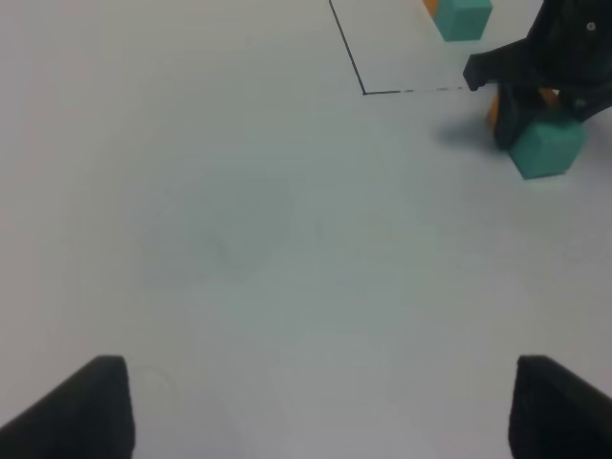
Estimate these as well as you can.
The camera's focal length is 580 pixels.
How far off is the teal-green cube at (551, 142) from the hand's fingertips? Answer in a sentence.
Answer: Distance from the claw tips to the teal-green cube at (551, 142) is estimated at 15.5 inches.
